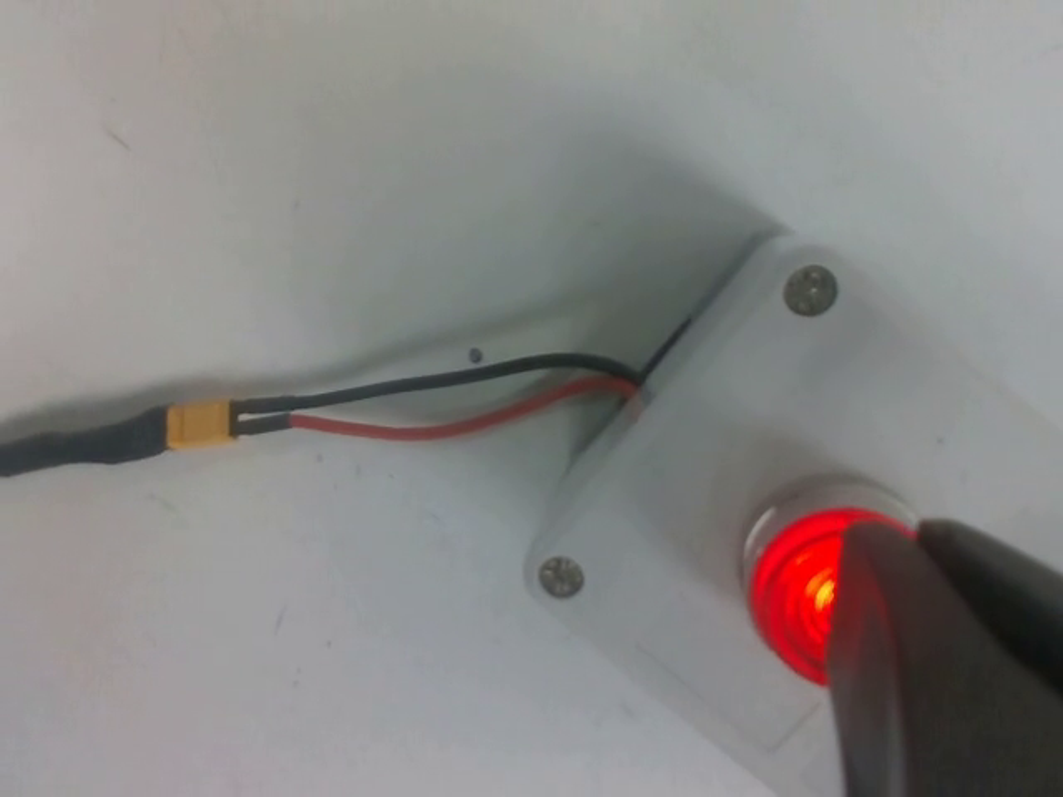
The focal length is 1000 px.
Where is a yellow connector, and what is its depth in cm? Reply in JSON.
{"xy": [200, 429], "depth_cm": 23.8}
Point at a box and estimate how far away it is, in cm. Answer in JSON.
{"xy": [666, 482], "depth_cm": 15.7}
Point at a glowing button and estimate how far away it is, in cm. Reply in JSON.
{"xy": [801, 588], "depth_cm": 14.1}
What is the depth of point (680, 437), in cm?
15.5
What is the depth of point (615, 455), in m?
0.159
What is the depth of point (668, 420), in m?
0.155
